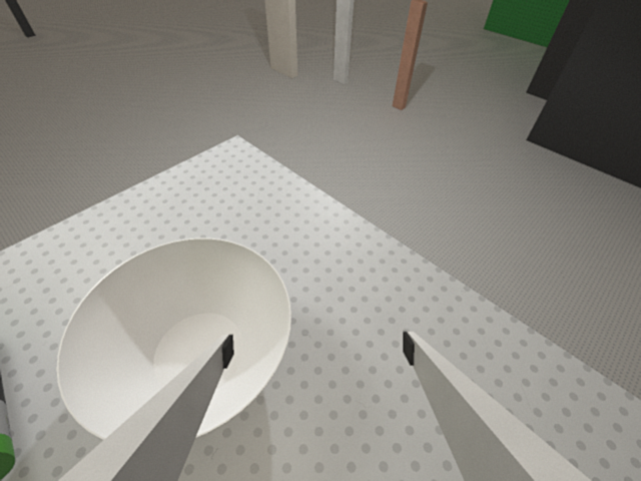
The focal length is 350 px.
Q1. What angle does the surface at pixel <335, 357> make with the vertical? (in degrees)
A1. 90

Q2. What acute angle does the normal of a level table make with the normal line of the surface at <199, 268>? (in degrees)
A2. 52

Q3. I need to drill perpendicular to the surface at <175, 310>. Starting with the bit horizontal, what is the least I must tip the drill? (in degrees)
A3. 48

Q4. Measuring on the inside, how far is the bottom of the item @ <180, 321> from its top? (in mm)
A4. 61

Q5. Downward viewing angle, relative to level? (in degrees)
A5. 49

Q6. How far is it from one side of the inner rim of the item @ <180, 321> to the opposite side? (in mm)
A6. 177

